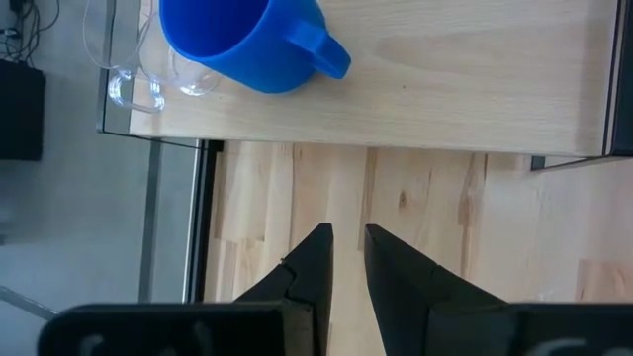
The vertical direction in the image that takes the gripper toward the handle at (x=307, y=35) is up.
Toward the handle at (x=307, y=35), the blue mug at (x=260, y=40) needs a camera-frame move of 2.5 centimetres to the right, 0.7 centimetres up and 0.8 centimetres forward.
